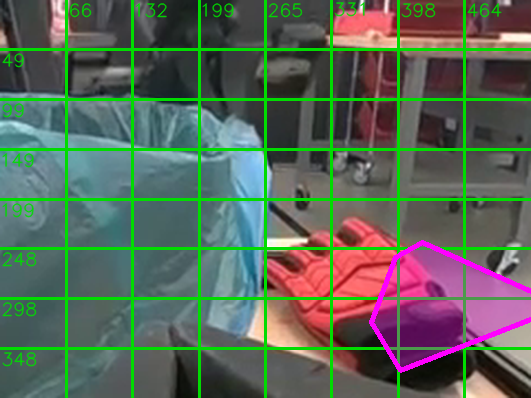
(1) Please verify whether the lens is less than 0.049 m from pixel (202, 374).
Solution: No
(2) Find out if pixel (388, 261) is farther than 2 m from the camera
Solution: No
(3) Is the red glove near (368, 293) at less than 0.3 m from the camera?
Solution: No
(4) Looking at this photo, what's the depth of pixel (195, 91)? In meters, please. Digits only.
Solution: 0.457
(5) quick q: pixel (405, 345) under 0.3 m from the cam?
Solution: No
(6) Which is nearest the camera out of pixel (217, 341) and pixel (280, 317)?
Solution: pixel (217, 341)
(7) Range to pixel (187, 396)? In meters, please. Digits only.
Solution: 0.088
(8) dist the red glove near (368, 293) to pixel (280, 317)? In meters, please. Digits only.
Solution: 0.099
